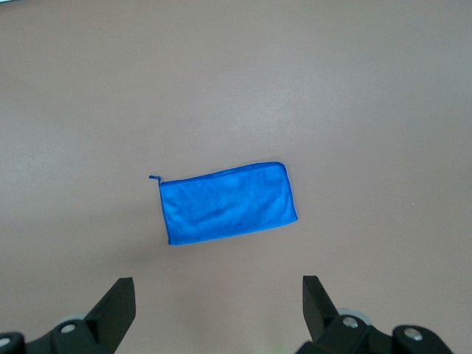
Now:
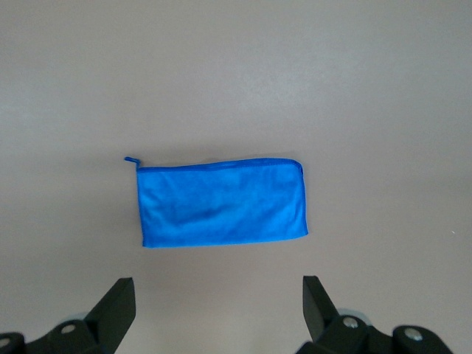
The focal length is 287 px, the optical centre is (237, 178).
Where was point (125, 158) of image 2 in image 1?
[149, 177]
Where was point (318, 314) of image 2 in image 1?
on the gripper
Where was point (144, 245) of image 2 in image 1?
[170, 243]
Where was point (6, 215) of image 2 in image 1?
[61, 233]
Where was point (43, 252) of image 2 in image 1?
[90, 260]
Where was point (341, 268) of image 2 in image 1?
[329, 244]
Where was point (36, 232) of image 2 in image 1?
[84, 244]
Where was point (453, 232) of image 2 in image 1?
[413, 204]
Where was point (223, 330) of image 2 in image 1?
[240, 310]
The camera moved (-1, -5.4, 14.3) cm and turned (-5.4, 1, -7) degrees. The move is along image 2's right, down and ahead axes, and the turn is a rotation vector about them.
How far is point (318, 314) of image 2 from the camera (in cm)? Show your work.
In image 1: it moves with the camera, so can't triangulate
Estimated depth ≈ 11.8 cm
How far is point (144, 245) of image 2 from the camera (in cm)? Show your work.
In image 1: (170, 243)
Lens distortion: small
With the camera's turn undone = (170, 243) rotated by (5.4, -1, 7) degrees = (160, 207)
Parallax in y = 207 − 245 = -38 px
Pixels from centre = 207 − 178 = 29 px
Depth = (focal length × move down − pixels from centre × move ahead) / parallax = (287 × (-5.4) − 29 × 14.3) / (-38) = (-1549.8 − 414.7) / (-38) = -1964.5 / (-38) = 51.7 cm
